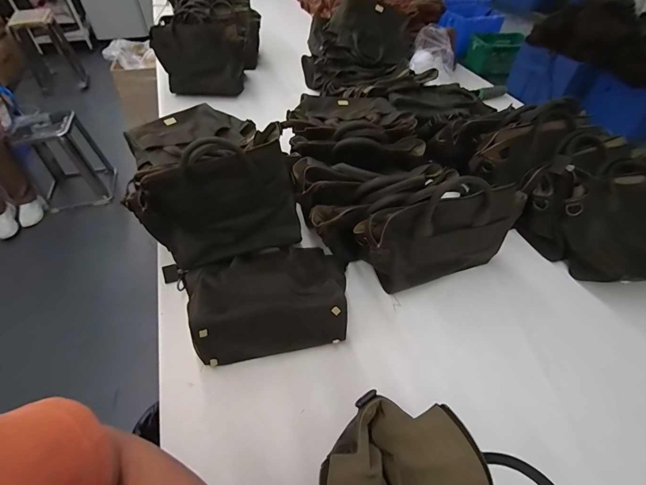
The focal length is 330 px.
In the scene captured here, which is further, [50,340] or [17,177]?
[50,340]

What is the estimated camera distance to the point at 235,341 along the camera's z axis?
1.663 feet

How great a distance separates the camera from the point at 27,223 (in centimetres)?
179.6

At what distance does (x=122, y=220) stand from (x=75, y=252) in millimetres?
330

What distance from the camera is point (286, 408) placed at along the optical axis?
0.51 metres

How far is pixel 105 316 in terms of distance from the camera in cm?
218.6

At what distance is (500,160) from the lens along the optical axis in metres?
0.65

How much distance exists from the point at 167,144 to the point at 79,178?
172.8cm

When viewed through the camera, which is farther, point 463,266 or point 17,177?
point 17,177

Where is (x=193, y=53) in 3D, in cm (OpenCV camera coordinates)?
(-41.8, -61.3, 106.7)

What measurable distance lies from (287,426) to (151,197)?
0.42 meters

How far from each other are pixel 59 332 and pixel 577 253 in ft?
8.70

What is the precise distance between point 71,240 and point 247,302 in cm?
199.0

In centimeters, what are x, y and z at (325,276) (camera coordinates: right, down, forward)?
(0.5, 6.0, 56.5)

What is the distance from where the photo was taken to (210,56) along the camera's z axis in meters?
1.08

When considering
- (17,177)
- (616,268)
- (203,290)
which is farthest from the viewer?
(17,177)

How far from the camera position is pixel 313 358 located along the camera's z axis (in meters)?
0.55

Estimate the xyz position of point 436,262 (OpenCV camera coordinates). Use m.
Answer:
(0.211, 0.038, 0.607)

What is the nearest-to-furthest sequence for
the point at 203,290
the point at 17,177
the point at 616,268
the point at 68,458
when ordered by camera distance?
the point at 68,458
the point at 203,290
the point at 616,268
the point at 17,177

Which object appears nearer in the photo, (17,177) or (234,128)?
(234,128)

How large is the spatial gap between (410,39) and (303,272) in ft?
3.55

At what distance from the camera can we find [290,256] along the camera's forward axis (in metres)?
0.62

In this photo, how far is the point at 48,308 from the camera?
2023 mm
